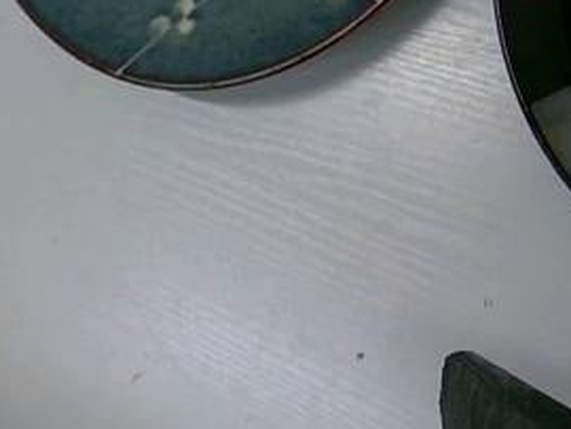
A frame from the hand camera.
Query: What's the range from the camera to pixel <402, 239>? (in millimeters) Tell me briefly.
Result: Maybe 299mm.
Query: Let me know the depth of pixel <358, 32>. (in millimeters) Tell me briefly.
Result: That's 300mm.
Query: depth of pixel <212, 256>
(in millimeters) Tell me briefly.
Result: 330mm, roughly.
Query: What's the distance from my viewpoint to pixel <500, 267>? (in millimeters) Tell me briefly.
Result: The depth is 286mm.
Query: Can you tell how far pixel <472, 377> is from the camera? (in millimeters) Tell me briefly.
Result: Approximately 130mm.
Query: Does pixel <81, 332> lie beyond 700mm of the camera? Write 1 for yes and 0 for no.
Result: 0
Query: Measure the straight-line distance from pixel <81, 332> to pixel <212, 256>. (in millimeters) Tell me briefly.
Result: My estimate is 76mm.
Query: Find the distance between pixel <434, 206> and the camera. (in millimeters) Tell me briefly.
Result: I'd estimate 293mm.
